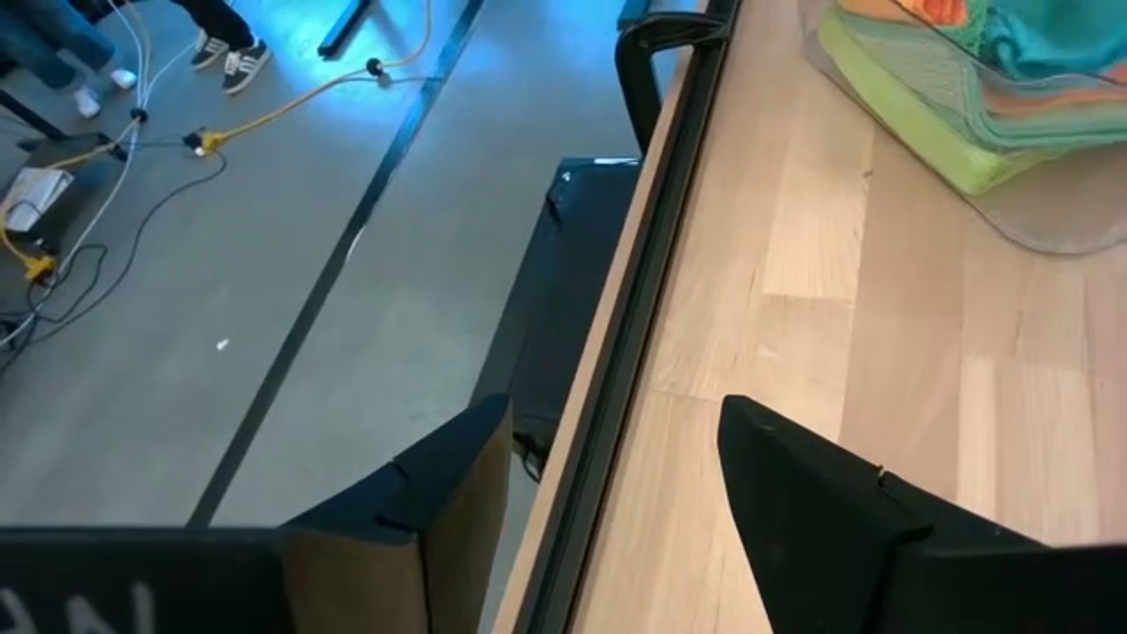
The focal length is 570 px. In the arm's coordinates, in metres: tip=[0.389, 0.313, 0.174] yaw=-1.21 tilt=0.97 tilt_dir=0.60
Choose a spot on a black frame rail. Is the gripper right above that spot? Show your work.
Black frame rail: pixel (652, 300)
Spot straight below the gripper: (725, 576)
Error right in the image ≈ -0.016 m
Error up in the image ≈ 0.141 m
Image right, in the arm's axes = (cos(yaw), sin(yaw)) = (cos(-1.21), sin(-1.21)) = (0.353, -0.936)
Image up, in the arm's axes = (-sin(yaw), cos(yaw)) = (0.936, 0.353)
Move = error right * image right + error up * image up = -0.016 * (0.353, -0.936) + 0.141 * (0.936, 0.353) = (0.126, 0.065) m
Goal = tip + move = (0.389, 0.313) + (0.126, 0.065) = (0.515, 0.378) m
Length of the move = sqrt(0.126^2 + 0.065^2) = 0.142 m
Lined up (within 0.02 m)? 0.142 >= 0.02, so no
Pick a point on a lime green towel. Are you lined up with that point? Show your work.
Lime green towel: pixel (916, 124)
Spot straight below the gripper: (725, 576)
Error right in the image ≈ 0.140 m
Error up in the image ≈ 0.218 m
Image right, in the arm's axes = (cos(yaw), sin(yaw)) = (cos(-1.21), sin(-1.21)) = (0.353, -0.936)
Image up, in the arm's axes = (-sin(yaw), cos(yaw)) = (0.936, 0.353)
Move = error right * image right + error up * image up = 0.140 * (0.353, -0.936) + 0.218 * (0.936, 0.353) = (0.253, -0.054) m
Goal = tip + move = (0.389, 0.313) + (0.253, -0.054) = (0.642, 0.259) m
Length of the move = sqrt(0.253^2 + (-0.054)^2) = 0.259 m
Lined up (within 0.02 m)? 0.259 >= 0.02, so no
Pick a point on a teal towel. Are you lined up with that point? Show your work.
Teal towel: pixel (1057, 44)
Spot straight below the gripper: (725, 576)
Error right in the image ≈ 0.203 m
Error up in the image ≈ 0.227 m
Image right, in the arm's axes = (cos(yaw), sin(yaw)) = (cos(-1.21), sin(-1.21)) = (0.353, -0.936)
Image up, in the arm's axes = (-sin(yaw), cos(yaw)) = (0.936, 0.353)
Move = error right * image right + error up * image up = 0.203 * (0.353, -0.936) + 0.227 * (0.936, 0.353) = (0.284, -0.110) m
Goal = tip + move = (0.389, 0.313) + (0.284, -0.110) = (0.673, 0.203) m
Length of the move = sqrt(0.284^2 + (-0.110)^2) = 0.305 m
Lined up (within 0.02 m)? 0.305 >= 0.02, so no
